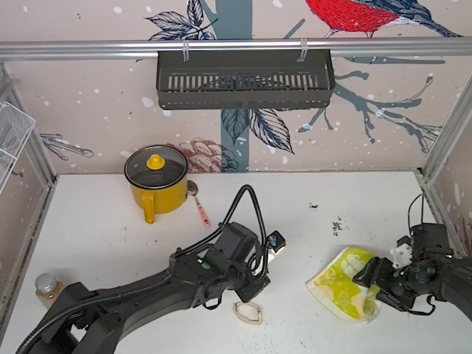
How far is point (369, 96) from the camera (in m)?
1.077
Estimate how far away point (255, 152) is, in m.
1.222
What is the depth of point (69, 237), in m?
1.086
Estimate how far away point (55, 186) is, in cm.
123.2
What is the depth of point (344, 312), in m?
0.909
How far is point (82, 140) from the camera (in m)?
1.176
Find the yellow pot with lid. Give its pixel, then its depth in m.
(156, 174), 1.104 m
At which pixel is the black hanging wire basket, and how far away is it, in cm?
(242, 81), 106.2 cm
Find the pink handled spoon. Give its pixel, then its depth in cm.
(192, 187), 118.7 cm
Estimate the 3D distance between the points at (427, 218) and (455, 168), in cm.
19.1
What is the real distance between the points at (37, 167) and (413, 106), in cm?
110.3
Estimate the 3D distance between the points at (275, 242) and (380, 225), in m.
0.501
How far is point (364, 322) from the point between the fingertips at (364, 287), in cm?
9.0
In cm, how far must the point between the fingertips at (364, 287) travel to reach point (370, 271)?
9.4
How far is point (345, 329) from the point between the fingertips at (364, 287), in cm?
10.8
